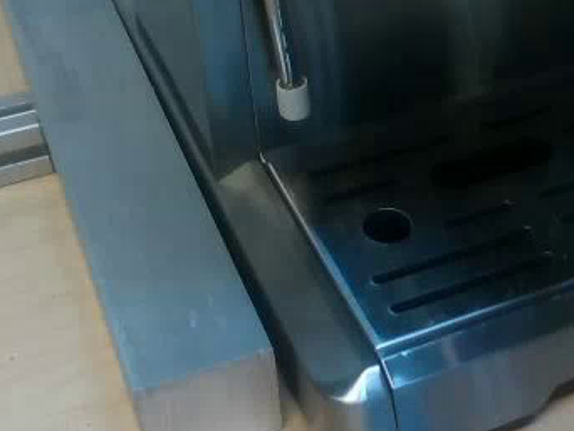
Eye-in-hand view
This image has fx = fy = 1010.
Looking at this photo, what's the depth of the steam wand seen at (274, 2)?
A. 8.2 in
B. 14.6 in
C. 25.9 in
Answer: B
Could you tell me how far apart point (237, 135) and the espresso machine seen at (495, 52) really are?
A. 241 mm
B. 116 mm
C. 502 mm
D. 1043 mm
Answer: B
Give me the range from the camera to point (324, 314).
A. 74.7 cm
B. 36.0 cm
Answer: B
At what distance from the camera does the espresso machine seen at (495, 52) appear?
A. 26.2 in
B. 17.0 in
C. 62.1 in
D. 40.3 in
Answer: B
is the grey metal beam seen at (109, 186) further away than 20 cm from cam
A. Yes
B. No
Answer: A
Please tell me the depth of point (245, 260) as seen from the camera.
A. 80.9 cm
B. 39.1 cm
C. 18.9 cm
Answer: B
